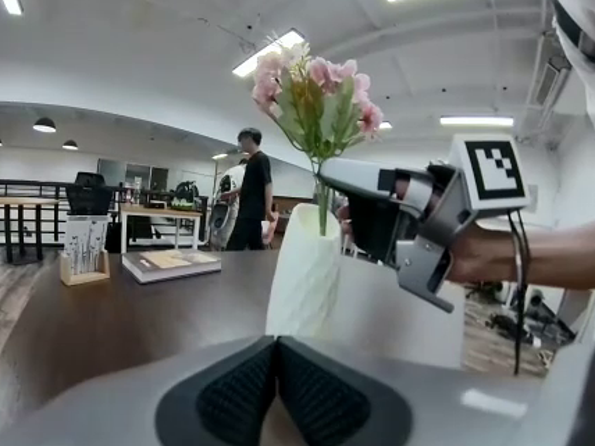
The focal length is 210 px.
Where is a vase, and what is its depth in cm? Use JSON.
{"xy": [307, 273], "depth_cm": 19.6}
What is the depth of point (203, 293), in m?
0.429
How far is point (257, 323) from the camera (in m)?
0.351
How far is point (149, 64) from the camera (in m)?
2.606
